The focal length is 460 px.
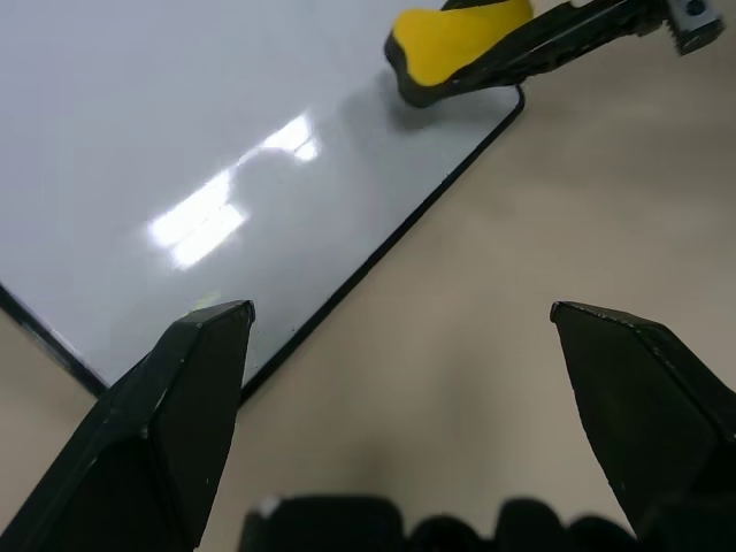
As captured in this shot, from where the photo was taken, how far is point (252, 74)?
183mm

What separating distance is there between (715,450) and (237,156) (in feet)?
0.537

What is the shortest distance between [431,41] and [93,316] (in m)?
0.163

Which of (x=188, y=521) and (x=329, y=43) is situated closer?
(x=188, y=521)

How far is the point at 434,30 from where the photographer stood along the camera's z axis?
7.37 inches

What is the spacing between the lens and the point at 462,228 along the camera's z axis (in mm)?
218

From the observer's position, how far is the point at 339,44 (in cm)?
20.8

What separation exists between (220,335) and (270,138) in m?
0.120

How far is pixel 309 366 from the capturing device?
17.3cm

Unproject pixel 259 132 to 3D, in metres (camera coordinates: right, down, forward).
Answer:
(-0.043, -0.058, 0.179)

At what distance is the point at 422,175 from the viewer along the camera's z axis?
8.40 inches

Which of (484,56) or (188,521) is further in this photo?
(484,56)

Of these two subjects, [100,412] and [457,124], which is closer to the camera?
[100,412]

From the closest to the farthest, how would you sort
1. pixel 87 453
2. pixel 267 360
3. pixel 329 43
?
pixel 87 453 → pixel 267 360 → pixel 329 43

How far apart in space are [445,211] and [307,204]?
75mm

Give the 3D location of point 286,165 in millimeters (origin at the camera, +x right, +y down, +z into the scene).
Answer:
(-32, -45, 181)

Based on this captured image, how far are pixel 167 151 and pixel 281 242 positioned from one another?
0.051 metres

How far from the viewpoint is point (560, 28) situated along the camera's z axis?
6.75 inches

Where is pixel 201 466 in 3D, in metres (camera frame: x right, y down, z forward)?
(-0.026, 0.030, 0.071)

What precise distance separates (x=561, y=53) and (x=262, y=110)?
4.76 inches

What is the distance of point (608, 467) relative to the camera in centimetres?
8.1

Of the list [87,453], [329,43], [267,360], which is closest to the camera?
[87,453]

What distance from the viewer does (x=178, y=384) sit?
0.065 metres
